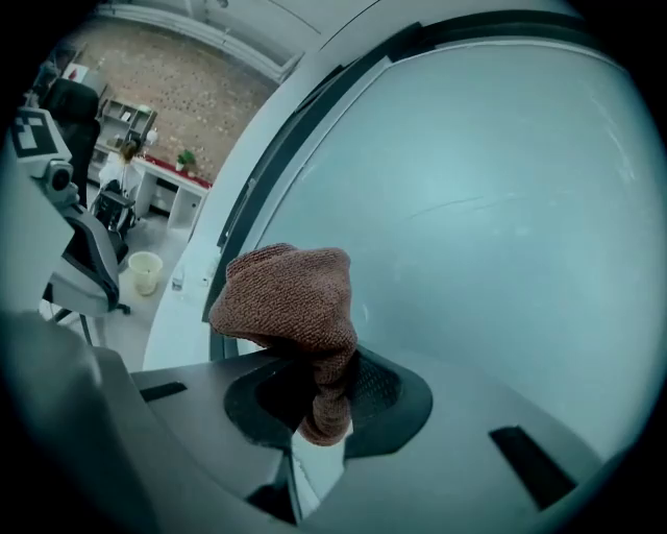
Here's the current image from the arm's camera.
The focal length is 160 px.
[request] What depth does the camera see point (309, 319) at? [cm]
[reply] Its depth is about 7.2 centimetres.
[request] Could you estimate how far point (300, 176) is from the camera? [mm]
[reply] Depth: 530 millimetres.
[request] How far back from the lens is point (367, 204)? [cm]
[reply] Approximately 25.7 centimetres.
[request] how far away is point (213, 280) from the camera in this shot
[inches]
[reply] 24.3 inches or so.
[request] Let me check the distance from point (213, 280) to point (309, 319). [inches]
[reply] roughly 30.3 inches
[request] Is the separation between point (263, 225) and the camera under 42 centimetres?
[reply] no
